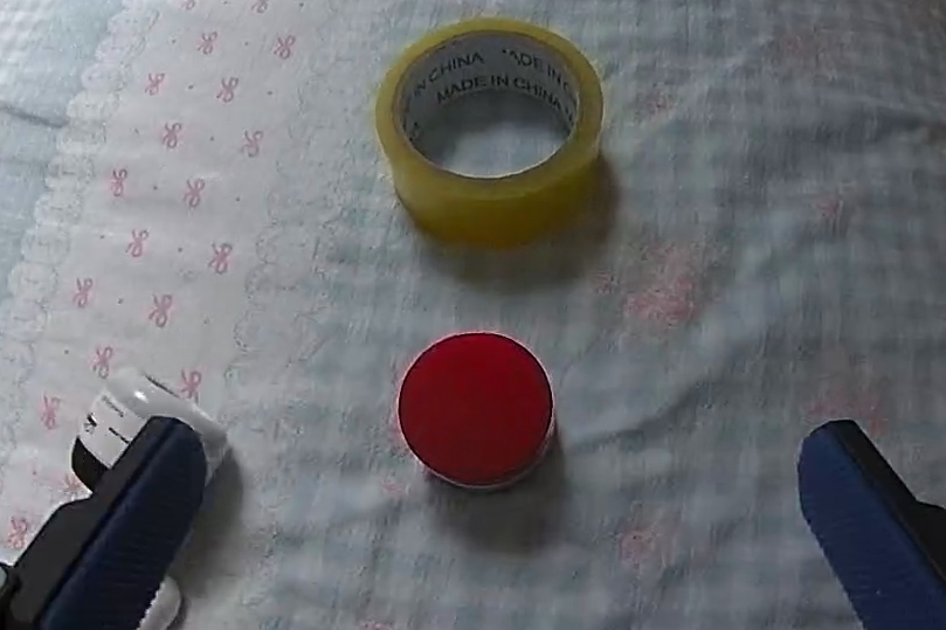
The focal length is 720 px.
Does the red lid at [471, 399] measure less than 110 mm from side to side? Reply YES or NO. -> YES
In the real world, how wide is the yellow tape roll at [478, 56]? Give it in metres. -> 0.090 m
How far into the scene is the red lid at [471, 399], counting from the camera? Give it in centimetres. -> 23.4 cm
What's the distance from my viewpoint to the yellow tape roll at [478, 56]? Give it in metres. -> 0.319 m
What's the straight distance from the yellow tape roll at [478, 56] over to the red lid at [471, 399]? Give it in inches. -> 6.3 in
